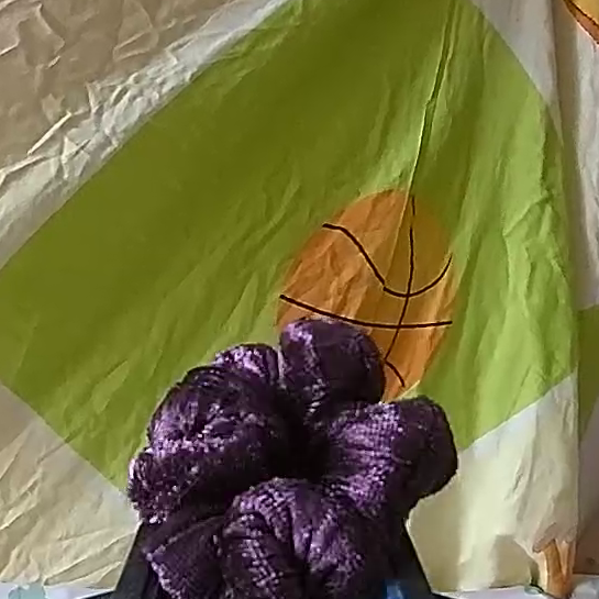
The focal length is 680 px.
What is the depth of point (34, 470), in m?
0.438
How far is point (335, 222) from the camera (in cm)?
46.8
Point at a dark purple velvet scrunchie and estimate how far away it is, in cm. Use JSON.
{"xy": [288, 487], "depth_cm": 10.4}
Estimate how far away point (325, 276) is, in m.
0.464
